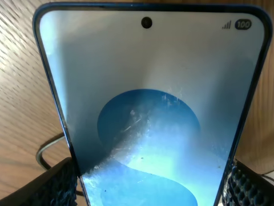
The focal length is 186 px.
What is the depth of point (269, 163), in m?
0.410
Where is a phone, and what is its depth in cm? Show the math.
Pixel: (151, 86)
Opposite edges: (55, 104), (250, 104)
Apparent span = 250 - 55 = 195 px
Physical span ≈ 7.4 cm
Depth = focal length * physical span / apparent span = 186 * 7.4 / 195 = 7.1 cm
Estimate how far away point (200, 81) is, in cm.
6.4
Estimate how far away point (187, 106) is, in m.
0.069
